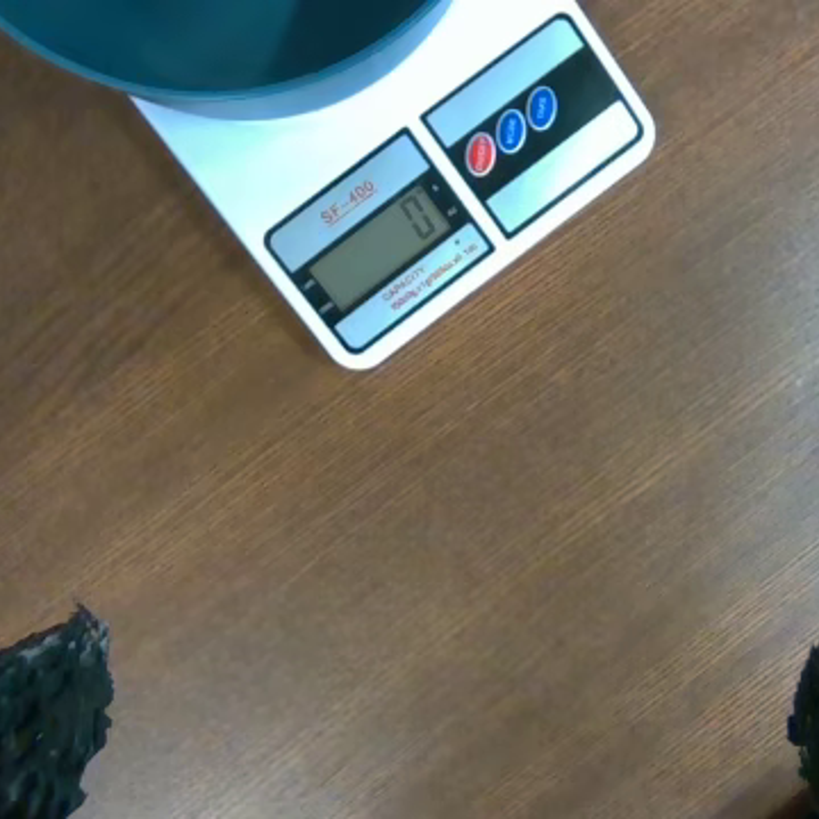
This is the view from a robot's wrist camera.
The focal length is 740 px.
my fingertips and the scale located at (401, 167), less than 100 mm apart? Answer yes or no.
No
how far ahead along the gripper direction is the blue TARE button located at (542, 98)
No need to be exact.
Around 229 mm
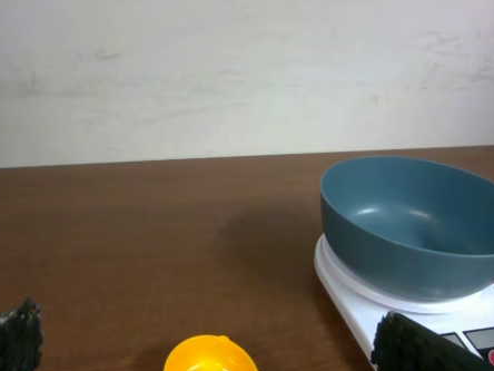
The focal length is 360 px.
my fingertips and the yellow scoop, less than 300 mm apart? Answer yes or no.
Yes
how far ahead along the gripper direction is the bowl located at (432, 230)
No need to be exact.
Around 247 mm
